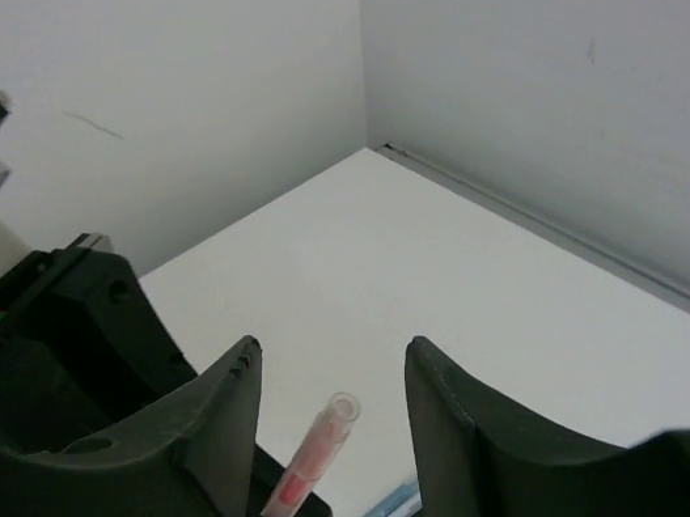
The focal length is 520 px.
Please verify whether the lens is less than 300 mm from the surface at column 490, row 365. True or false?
False.

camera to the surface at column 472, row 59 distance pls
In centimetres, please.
Around 70.3 cm.

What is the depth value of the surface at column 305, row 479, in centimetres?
Around 15.2 cm.

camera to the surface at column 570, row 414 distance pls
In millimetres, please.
Around 475 mm.

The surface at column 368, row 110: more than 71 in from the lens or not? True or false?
False.

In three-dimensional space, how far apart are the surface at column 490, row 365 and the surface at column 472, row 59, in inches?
Around 16.6 in.

